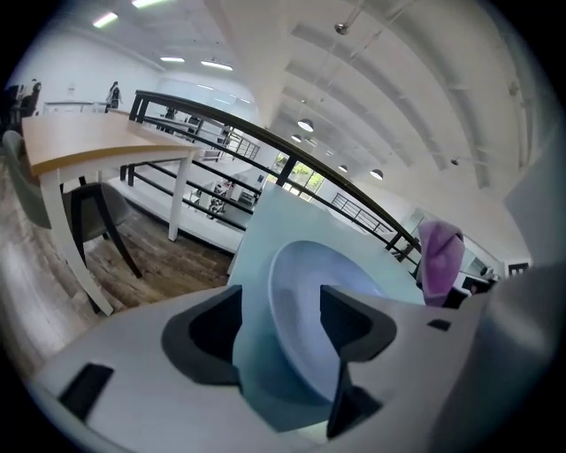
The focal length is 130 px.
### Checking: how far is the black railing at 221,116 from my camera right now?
0.70 metres.

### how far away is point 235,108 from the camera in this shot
3.88 metres.

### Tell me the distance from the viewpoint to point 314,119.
4.73 metres.

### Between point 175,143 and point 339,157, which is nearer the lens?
Point 175,143.

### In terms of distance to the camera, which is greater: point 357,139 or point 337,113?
Point 357,139.

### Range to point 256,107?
3.71 metres.

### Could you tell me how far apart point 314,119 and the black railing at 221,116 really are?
5.77 metres.

